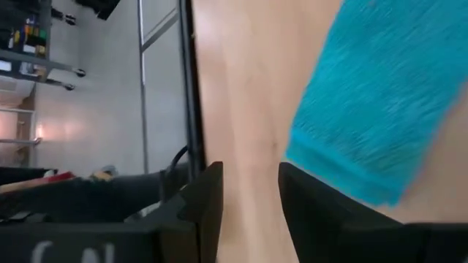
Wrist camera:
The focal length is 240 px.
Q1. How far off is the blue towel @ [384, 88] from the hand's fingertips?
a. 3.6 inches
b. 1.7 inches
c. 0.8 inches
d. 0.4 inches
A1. a

